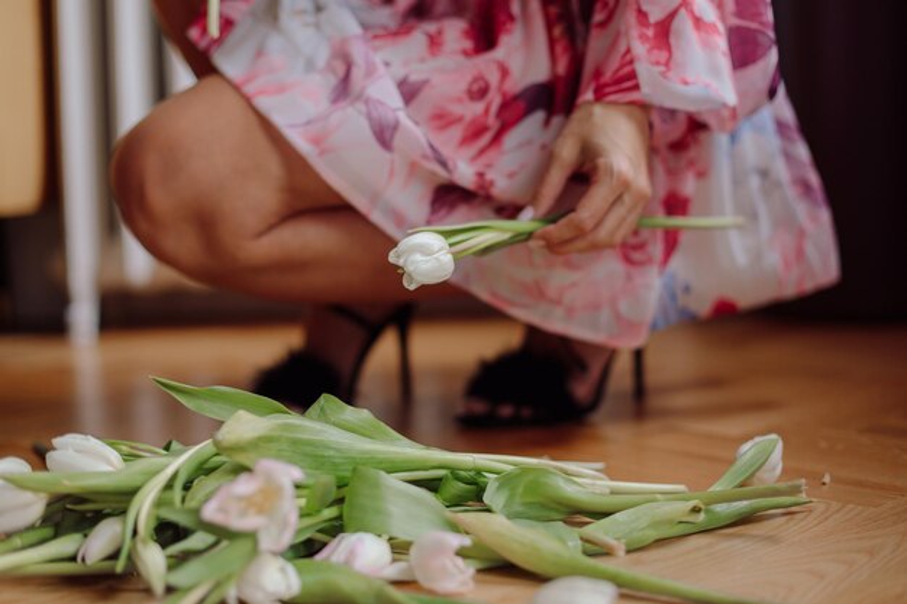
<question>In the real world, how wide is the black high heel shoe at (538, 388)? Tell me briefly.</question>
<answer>The real width of the black high heel shoe at (538, 388) is roughly 0.08 m.</answer>
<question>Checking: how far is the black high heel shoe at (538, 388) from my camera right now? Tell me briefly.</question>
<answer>The range from the camera to the black high heel shoe at (538, 388) is 2.03 m.</answer>
